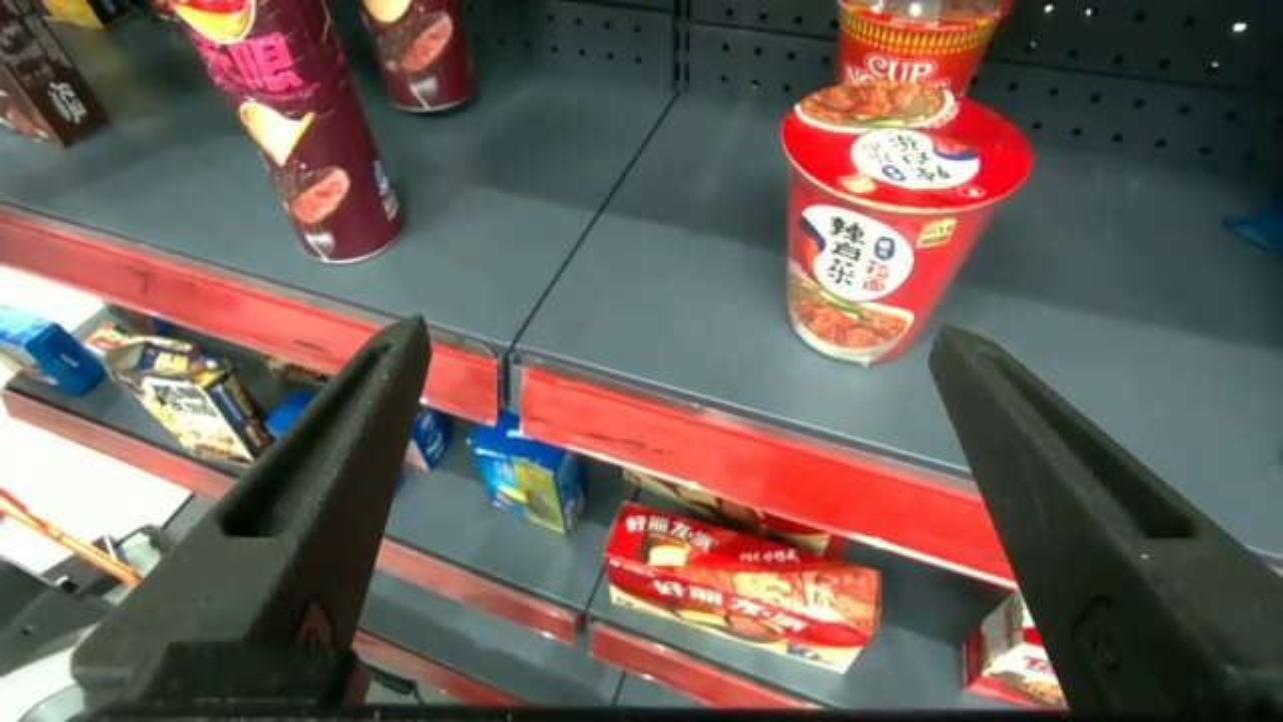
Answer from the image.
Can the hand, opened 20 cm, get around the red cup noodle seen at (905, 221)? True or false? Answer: true
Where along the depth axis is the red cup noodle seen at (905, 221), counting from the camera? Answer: That's 25.7 cm.
